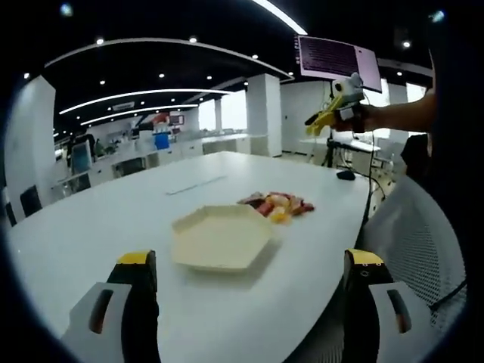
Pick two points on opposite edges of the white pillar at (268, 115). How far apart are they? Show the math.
Real size ≈ 101.3 cm
Edges: (247, 115), (281, 115)
Size in the image = 281 - 247 = 34 px
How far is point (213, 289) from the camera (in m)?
0.202
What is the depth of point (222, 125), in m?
5.596
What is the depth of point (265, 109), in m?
4.154
